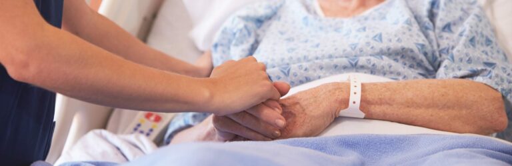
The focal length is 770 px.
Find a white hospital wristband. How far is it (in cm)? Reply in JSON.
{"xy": [353, 99], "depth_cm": 126.5}
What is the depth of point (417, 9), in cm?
151.9
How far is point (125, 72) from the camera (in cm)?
102.0
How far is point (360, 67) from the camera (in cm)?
142.5
